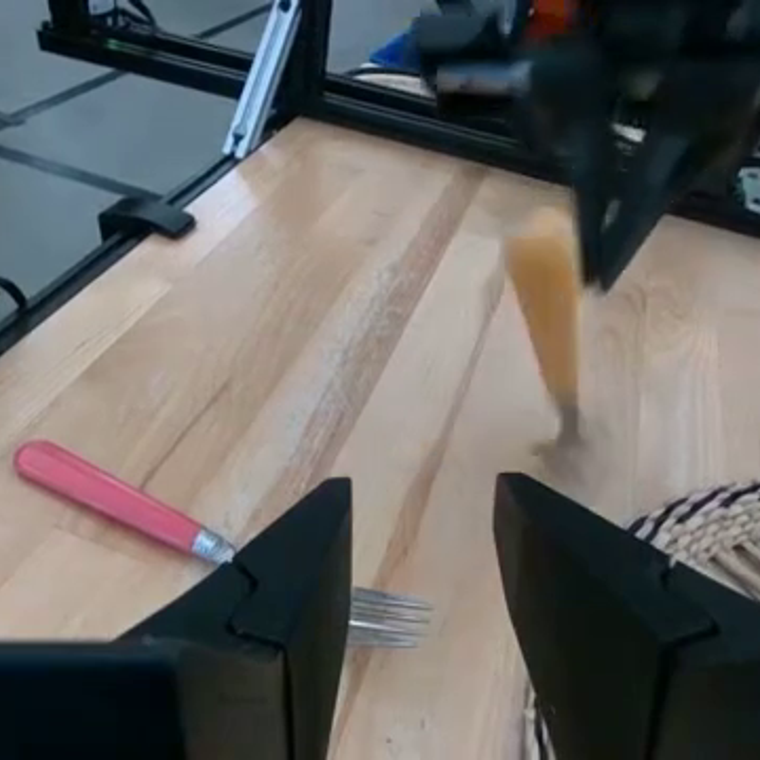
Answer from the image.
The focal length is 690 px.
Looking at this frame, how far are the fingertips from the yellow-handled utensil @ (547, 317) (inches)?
6.9 inches.

